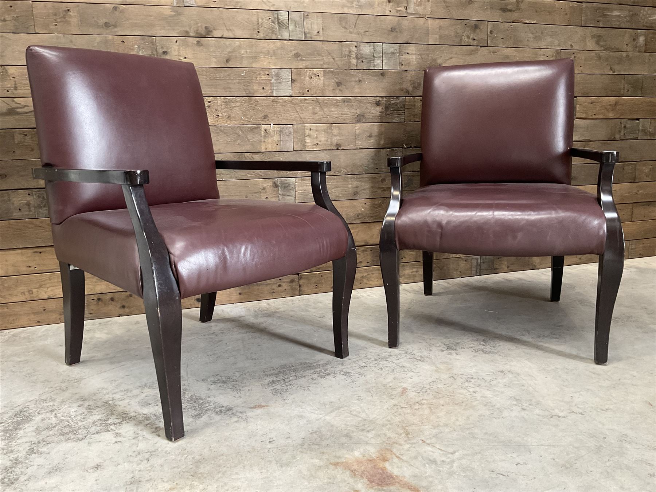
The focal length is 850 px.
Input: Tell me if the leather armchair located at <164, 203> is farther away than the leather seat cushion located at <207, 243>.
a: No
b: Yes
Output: b
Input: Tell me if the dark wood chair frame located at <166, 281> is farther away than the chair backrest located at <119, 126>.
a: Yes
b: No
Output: b
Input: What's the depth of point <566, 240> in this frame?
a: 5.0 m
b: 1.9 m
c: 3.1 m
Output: b
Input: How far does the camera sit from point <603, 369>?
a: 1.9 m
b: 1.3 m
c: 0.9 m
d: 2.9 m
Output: a
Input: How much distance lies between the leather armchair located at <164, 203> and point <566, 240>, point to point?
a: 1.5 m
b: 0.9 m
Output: b
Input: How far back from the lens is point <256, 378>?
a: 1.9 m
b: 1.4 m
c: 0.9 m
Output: a
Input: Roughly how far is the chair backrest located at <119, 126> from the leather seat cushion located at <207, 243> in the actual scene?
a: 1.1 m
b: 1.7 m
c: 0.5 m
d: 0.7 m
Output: c
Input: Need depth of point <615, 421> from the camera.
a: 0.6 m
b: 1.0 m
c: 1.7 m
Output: c
